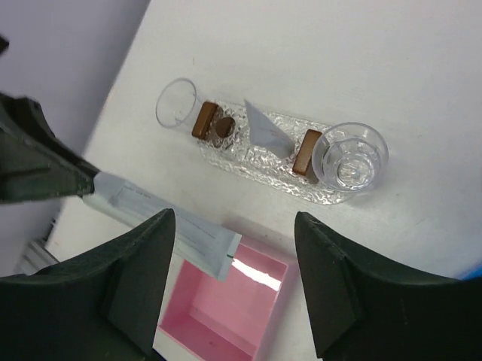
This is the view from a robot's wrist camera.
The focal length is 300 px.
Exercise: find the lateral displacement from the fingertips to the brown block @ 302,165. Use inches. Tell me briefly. Should be 3 inches to the right.
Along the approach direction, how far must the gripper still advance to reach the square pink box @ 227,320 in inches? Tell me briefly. Roughly 2 inches ahead of the tips.
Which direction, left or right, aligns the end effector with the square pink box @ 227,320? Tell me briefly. Left!
